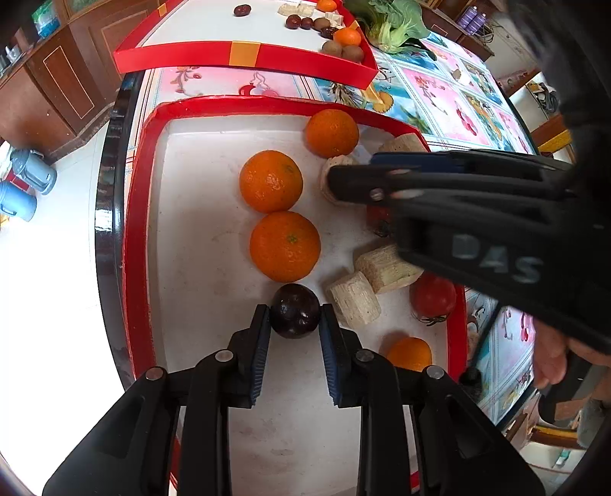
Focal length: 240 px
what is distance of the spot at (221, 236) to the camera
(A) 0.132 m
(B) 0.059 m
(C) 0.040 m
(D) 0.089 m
A
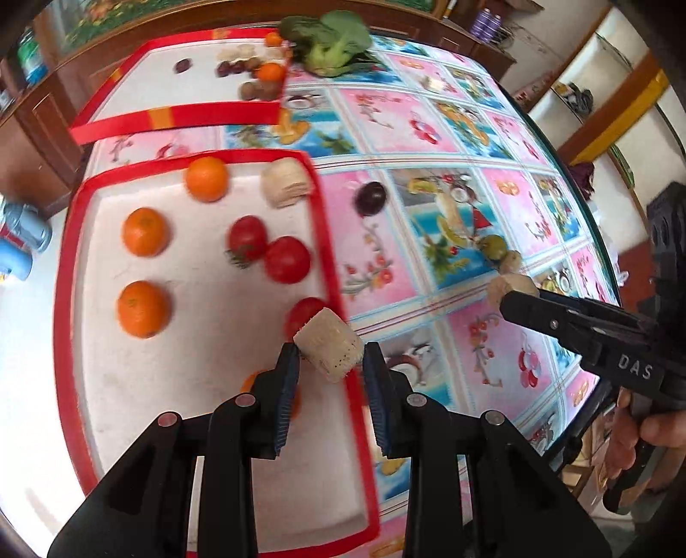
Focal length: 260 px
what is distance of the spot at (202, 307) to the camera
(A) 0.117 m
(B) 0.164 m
B
